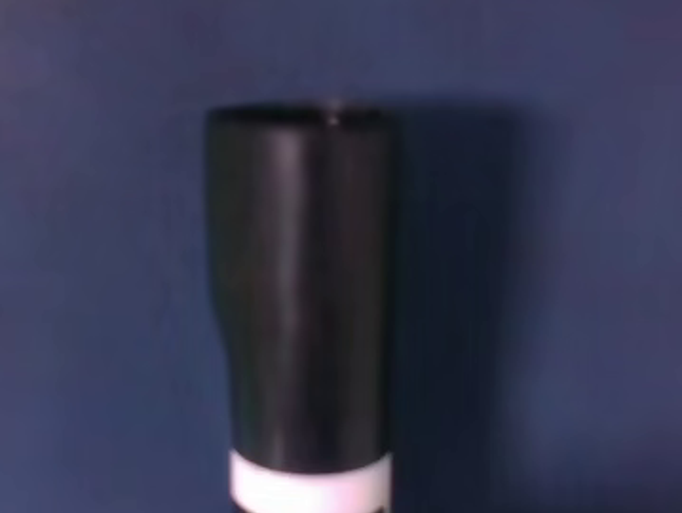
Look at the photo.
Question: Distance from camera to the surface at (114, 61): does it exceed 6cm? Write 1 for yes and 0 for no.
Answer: 1

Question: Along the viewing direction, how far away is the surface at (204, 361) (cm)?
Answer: around 14.3cm

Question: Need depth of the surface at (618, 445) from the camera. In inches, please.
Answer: around 6.0in

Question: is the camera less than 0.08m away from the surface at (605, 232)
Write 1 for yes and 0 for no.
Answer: 0

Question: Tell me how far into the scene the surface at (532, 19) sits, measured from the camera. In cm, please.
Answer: around 14.2cm

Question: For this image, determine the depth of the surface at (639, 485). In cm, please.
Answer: around 15.2cm

